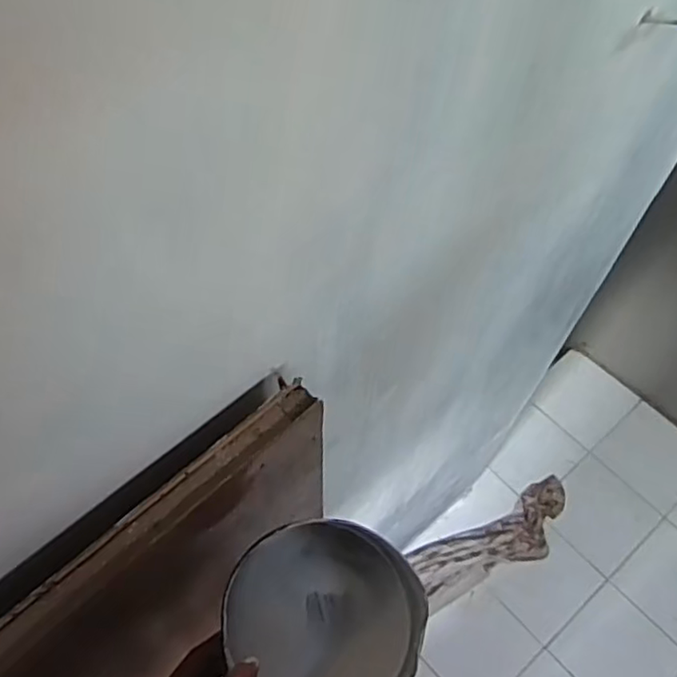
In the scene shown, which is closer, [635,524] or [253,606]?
[253,606]

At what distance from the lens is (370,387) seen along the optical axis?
675 mm

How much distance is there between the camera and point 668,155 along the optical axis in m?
0.88

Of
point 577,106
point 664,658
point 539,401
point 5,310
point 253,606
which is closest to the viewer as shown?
point 5,310

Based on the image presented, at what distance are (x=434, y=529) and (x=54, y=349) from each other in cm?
194.4

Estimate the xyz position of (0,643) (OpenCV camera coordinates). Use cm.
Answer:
(-20.7, 18.6, 37.2)

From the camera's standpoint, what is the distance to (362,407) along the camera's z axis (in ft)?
2.31

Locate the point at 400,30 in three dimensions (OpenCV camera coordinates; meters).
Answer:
(0.029, -0.148, 0.321)

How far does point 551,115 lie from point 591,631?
1883 millimetres

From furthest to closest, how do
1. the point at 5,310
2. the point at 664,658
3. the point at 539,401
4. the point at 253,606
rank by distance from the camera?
the point at 539,401 → the point at 664,658 → the point at 253,606 → the point at 5,310

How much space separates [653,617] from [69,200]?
86.97 inches

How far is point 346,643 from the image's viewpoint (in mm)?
499

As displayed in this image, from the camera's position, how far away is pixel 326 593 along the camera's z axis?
50.9 centimetres

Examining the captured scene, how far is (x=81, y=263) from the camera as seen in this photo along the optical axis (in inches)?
10.72

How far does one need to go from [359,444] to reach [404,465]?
31.6 cm

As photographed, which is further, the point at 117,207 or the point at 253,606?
the point at 253,606

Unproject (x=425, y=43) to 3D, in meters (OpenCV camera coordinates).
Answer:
(0.044, -0.151, 0.342)

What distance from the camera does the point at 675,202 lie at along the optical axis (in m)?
2.21

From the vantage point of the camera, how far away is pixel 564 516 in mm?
2091

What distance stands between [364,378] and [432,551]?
1.56 metres

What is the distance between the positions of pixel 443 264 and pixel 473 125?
0.536 feet

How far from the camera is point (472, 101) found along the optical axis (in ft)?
1.38

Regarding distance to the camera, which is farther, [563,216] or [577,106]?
[563,216]
